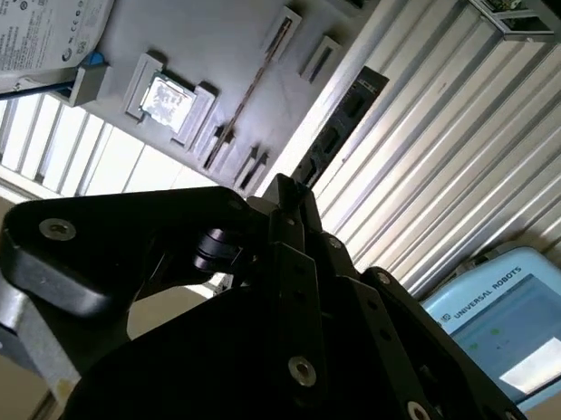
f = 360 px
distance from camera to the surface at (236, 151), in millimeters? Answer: ~321 millimeters
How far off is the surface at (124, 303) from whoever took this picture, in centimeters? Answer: ~6.9 centimeters
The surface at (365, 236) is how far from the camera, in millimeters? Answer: ~369 millimeters
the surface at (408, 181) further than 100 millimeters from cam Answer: Yes
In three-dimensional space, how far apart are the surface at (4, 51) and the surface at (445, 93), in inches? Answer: ~12.2 inches
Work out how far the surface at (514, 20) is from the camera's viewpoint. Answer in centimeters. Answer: ~25.1 centimeters
